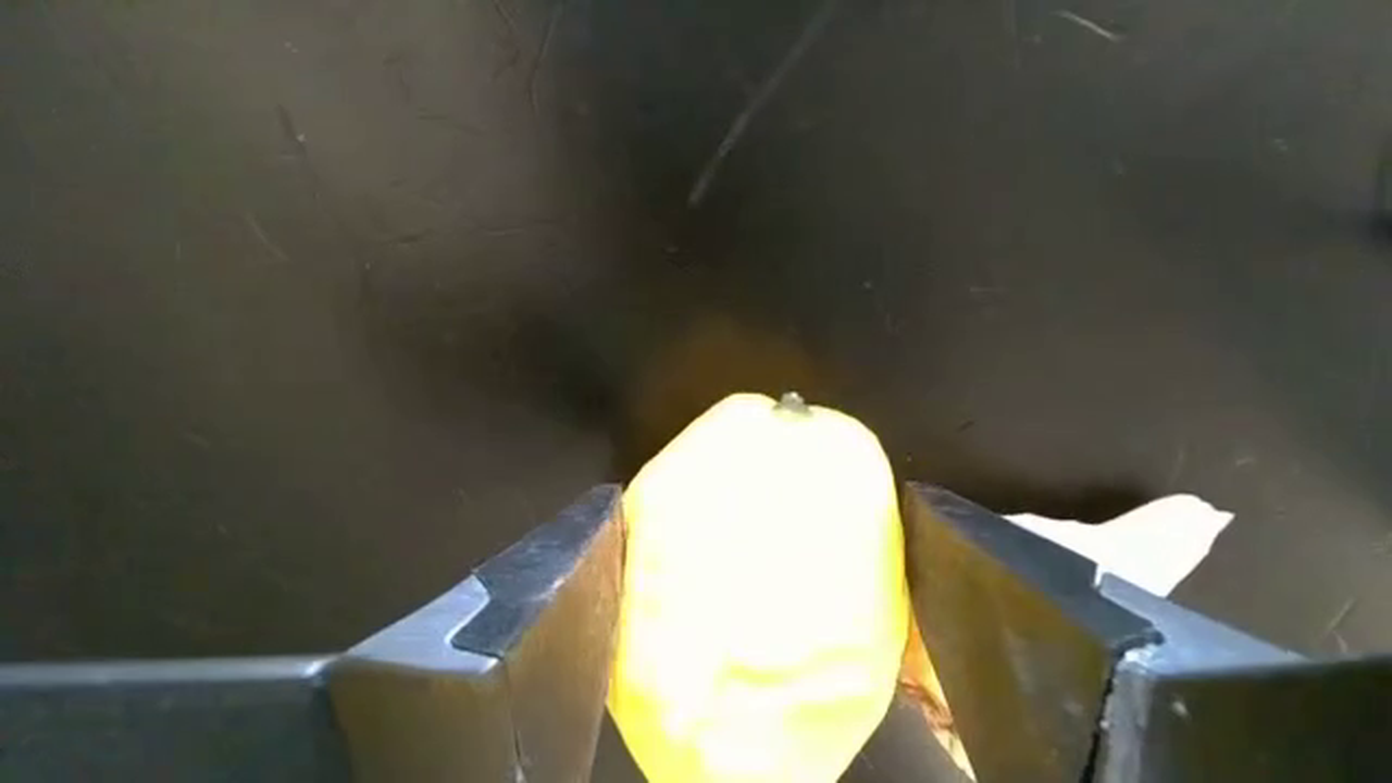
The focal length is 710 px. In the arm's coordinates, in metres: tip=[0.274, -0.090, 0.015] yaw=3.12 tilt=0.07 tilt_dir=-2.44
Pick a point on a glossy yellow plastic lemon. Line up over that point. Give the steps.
Glossy yellow plastic lemon: at (760, 570)
Spot straight below the gripper: (780, 513)
Offset right in the image ≈ -0.005 m
Offset up in the image ≈ -0.001 m
Image right, in the arm's axes = (cos(yaw), sin(yaw)) = (cos(3.12), sin(3.12)) = (-1.000, 0.022)
Image up, in the arm's axes = (-sin(yaw), cos(yaw)) = (-0.022, -1.000)
Move = offset right × image right + offset up × image up = -0.005 × (-1.000, 0.022) + (-0.001) × (-0.022, -1.000) = (0.005, 0.001) m
New position = tip + move = (0.274, -0.090) + (0.005, 0.001) = (0.279, -0.089) m
Distance to move = √(0.005² + 0.001²) = 0.005 m
Already lined up (within 0.02 m)? 0.005 < 0.02, so yes
